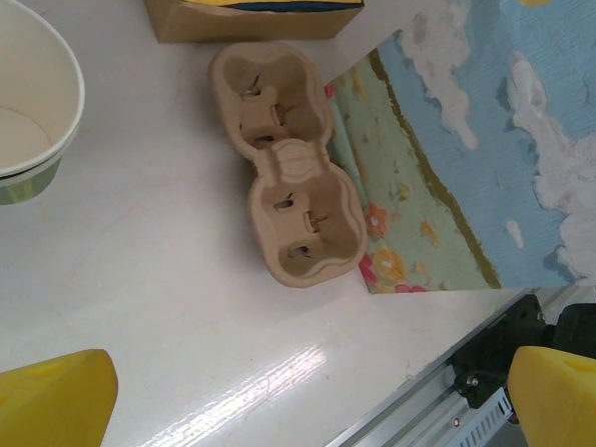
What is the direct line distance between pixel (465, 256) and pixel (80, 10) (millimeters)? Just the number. 358
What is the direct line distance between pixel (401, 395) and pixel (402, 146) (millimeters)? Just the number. 270
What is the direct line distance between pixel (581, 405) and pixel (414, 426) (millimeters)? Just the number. 403
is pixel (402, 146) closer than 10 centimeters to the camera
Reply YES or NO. NO.
